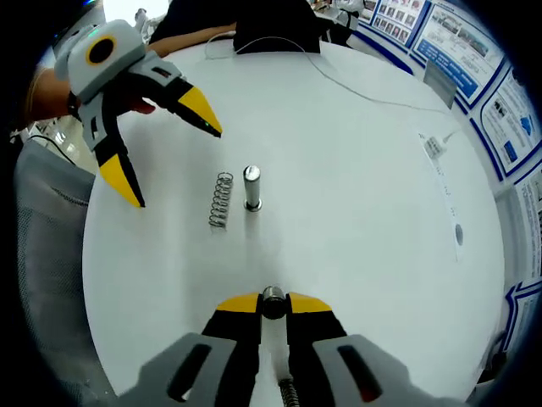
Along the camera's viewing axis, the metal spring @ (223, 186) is 7 inches out.
